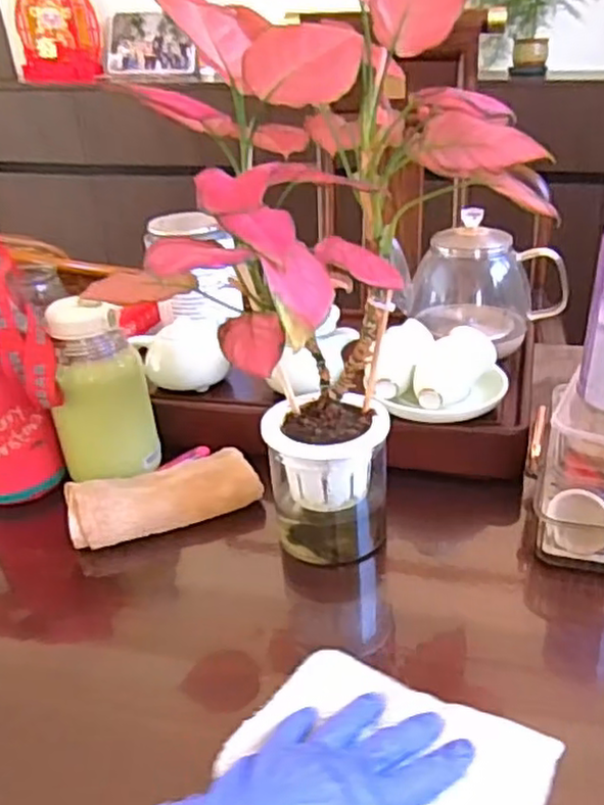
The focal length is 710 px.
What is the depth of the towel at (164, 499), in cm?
68.0
